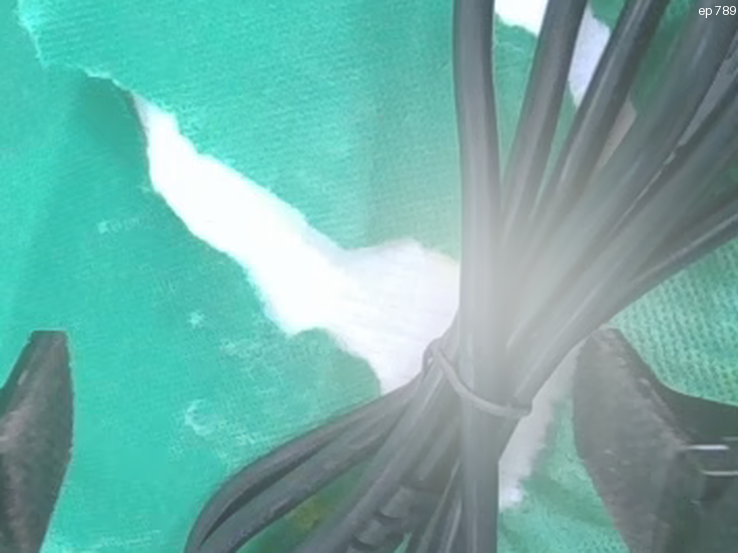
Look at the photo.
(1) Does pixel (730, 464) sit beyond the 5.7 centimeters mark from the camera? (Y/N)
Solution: Y
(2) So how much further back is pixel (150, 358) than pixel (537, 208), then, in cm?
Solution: 5.1
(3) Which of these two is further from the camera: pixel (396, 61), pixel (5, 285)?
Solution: pixel (5, 285)
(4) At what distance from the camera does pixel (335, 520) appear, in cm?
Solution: 16.4
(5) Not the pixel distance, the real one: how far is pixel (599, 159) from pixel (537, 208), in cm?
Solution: 1.2
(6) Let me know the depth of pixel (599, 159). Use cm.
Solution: 14.3
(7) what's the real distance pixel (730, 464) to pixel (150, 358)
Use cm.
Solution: 12.2
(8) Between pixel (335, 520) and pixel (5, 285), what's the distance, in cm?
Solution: 10.0
